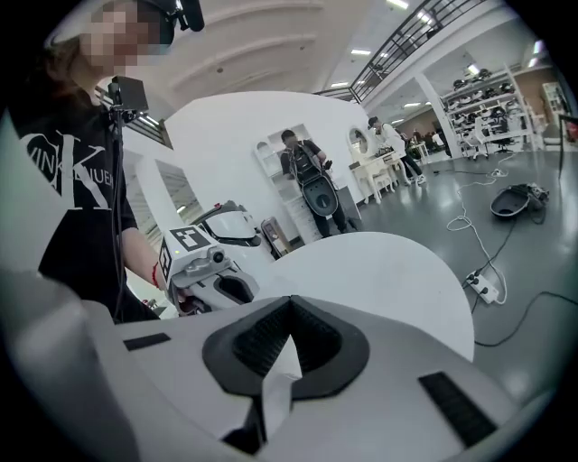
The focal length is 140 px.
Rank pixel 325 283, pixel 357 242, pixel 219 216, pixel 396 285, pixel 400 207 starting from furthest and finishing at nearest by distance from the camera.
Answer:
pixel 400 207 > pixel 219 216 > pixel 357 242 > pixel 325 283 > pixel 396 285

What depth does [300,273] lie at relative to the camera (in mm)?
340

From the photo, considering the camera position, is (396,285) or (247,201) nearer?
(396,285)

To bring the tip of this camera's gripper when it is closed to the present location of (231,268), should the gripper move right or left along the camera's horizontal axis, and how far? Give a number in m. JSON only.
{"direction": "left", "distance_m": 0.094}

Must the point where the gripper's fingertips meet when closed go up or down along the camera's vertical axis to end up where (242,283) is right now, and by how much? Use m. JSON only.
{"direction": "down", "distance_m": 0.028}

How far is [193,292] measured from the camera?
0.14m

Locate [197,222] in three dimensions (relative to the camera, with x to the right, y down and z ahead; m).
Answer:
(-0.806, -0.060, 1.039)

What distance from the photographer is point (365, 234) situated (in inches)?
13.10

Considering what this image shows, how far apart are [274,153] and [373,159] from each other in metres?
1.85

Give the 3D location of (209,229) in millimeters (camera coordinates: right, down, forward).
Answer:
(-687, 2, 1058)

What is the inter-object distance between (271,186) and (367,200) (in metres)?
1.93

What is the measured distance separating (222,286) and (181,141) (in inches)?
125.81

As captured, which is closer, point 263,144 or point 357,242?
point 357,242

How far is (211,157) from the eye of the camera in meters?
2.06

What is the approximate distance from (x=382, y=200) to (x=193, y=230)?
2.90 metres

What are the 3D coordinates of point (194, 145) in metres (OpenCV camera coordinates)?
(-1.784, -1.552, 1.979)

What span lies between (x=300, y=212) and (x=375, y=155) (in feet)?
6.83

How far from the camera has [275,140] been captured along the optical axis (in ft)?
6.99

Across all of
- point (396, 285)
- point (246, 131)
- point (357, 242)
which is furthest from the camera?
point (246, 131)

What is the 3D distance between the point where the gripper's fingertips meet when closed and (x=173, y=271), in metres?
0.15

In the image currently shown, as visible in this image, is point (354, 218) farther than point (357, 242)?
Yes

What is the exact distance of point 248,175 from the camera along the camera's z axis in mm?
2207

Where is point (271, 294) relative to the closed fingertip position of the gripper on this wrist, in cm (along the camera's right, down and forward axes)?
(-4.2, 10.8, 21.0)

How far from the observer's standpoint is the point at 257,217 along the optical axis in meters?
2.33

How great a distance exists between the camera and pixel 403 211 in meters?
1.61

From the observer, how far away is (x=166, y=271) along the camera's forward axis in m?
0.14

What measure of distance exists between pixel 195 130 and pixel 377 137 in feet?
12.41
